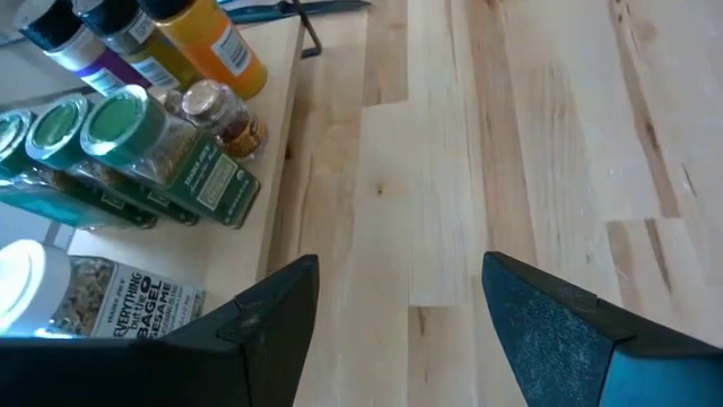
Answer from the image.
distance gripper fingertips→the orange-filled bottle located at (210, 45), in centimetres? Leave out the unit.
25.1
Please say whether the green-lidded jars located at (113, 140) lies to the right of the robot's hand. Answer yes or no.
no
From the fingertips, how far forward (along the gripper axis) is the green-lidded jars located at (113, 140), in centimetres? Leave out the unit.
8.6
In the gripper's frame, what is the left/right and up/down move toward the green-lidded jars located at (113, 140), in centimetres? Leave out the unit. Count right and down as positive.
[-13.7, -2.4]
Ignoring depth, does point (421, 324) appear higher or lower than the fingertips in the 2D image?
lower
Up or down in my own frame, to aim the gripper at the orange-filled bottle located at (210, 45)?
up
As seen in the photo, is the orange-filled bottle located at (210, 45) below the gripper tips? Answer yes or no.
no
